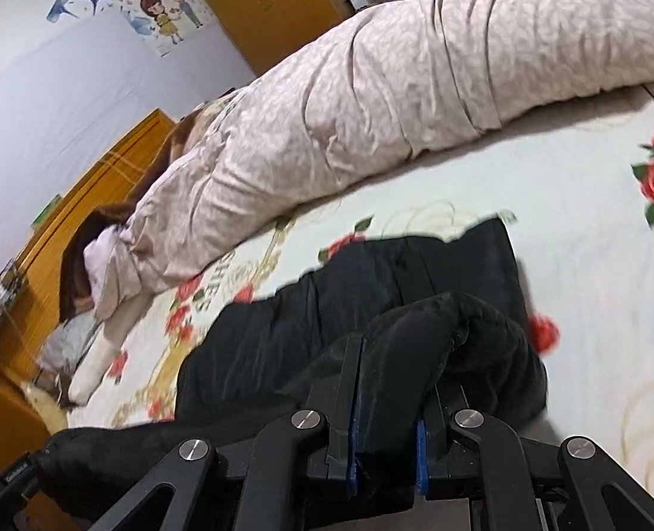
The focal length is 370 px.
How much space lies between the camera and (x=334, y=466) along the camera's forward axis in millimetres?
69

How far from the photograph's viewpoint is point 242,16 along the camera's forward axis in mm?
2139

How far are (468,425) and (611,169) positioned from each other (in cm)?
48.2

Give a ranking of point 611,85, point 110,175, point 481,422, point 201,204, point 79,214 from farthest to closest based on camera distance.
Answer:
point 110,175
point 79,214
point 201,204
point 611,85
point 481,422

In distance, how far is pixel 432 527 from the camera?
0.835 feet

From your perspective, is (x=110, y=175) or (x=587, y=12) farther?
(x=110, y=175)

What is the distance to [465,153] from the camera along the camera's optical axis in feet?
1.961

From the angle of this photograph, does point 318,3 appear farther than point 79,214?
Yes

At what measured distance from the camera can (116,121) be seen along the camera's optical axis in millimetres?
1584

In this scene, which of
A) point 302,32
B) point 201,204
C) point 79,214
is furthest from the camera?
point 302,32

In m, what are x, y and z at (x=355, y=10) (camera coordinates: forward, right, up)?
(2.190, 0.137, 1.857)

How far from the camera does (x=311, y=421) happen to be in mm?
79

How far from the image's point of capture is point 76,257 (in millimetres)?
932

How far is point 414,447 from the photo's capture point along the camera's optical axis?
76 mm

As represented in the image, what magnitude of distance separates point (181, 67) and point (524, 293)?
235.6 cm

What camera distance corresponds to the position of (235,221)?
0.843 m

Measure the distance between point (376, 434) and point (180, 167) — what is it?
0.996m

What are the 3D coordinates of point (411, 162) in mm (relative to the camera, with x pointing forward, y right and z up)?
(679, 162, 201)

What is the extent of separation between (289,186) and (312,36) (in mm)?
1969

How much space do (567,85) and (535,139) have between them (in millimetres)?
112

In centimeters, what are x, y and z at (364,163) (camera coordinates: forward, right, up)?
(68.8, 7.1, 19.7)

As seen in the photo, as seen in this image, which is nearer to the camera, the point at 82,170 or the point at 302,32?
the point at 82,170

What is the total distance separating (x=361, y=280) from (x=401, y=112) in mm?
364
